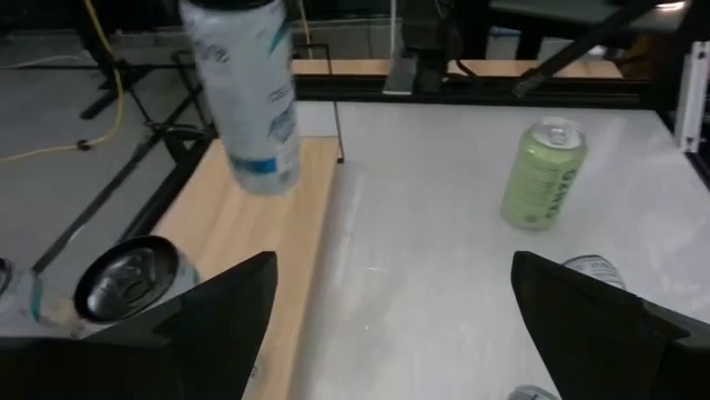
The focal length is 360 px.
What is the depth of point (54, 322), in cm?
21.5
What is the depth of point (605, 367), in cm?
7.1
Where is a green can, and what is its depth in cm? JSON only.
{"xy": [553, 142], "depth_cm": 35.9}
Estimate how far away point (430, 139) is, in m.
0.575
